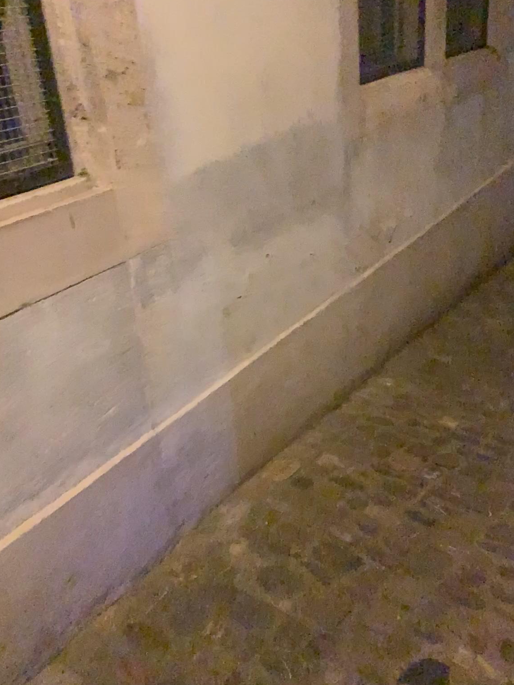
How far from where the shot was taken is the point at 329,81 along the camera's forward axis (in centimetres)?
221

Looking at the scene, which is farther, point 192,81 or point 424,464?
point 424,464

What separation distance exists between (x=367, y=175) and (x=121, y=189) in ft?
4.09

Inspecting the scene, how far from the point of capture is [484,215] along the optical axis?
3.81m

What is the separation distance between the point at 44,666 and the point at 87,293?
80cm

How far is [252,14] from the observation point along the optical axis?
1.81m

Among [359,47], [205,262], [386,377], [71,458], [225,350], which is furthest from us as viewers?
[386,377]

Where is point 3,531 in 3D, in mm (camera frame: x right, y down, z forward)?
(-501, 375, 1407)

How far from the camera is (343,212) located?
242cm

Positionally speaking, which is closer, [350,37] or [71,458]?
[71,458]

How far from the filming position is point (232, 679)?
1.50 m

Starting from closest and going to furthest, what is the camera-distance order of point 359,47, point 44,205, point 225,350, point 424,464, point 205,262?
1. point 44,205
2. point 205,262
3. point 225,350
4. point 424,464
5. point 359,47

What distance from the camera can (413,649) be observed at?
1.55 metres

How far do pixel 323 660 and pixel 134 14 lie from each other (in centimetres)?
141

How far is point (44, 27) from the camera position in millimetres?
1363

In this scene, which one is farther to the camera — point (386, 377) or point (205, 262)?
point (386, 377)

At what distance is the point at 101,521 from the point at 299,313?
95 centimetres

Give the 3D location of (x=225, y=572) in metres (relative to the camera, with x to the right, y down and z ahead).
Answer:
(-0.08, 0.58, 1.79)

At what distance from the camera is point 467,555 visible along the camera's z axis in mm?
1816

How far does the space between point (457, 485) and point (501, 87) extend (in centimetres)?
248

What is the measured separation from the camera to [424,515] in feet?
6.51

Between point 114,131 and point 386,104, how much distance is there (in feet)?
4.73

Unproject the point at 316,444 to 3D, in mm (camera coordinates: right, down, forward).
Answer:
(195, 335, 2345)
